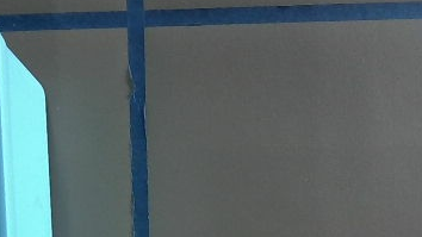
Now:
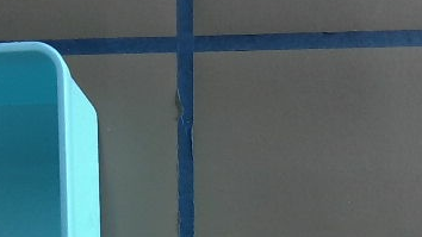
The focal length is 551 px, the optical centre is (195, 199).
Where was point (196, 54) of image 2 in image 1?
[147, 29]
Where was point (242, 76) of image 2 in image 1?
[195, 52]
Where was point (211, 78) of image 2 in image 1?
[163, 53]
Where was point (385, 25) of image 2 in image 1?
out of view
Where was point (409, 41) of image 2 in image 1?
[364, 14]
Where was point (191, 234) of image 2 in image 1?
[145, 215]
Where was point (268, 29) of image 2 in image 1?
[221, 3]
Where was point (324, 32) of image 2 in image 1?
[278, 6]
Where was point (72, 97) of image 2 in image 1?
[9, 71]
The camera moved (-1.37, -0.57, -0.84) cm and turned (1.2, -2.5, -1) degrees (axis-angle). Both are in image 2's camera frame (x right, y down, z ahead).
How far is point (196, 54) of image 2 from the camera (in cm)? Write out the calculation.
In image 1: (147, 29)
Lens distortion: small
Corrected for the turn = (147, 29) rotated by (-1.2, 2.5, 1) degrees = (174, 41)
Disparity in x = 174 - 196 = -22 px
Pixels from centre = 174 - 195 = -21 px
Depth = (focal length × move right - pixels from centre × move ahead) / disparity = (551 × (-1.37) - (-21) × (-0.84)) / (-22) = (-754.87 - 17.64) / (-22) = -772.51 / (-22) = 35.1 cm
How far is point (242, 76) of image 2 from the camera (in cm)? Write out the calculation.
In image 1: (195, 52)
Lens distortion: small
Corrected for the turn = (195, 52) rotated by (-1.2, 2.5, 1) degrees = (221, 64)
Disparity in x = 221 - 242 = -21 px
Pixels from centre = 221 - 195 = 26 px
Depth = (focal length × move right - pixels from centre × move ahead) / disparity = (551 × (-1.37) - 26 × (-0.84)) / (-21) = (-754.87 - (-21.84)) / (-21) = -733.03 / (-21) = 34.9 cm
